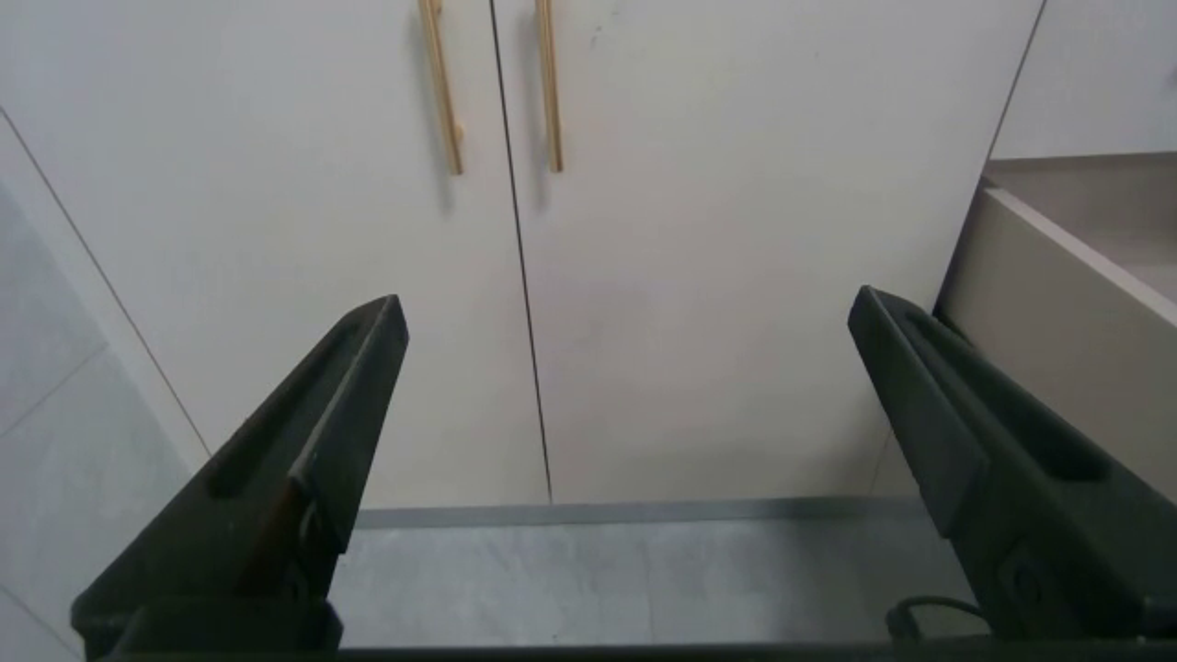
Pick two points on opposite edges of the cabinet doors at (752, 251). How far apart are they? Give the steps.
Physical span ~ 39.8 cm
Opposite edges: (525, 251), (951, 251)
Span in the image = 951 - 525 = 426 px
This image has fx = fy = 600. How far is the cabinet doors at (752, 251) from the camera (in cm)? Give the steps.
Distance = focal length * physical span / span in the image = 600 * 39.8 / 426 = 56.1 cm
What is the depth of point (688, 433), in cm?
69.8
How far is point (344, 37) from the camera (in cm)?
42.9
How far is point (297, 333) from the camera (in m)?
0.592
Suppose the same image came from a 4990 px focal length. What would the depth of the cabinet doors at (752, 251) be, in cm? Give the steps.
Distance = focal length * physical span / span in the image = 4990 * 39.8 / 426 = 466.2 cm
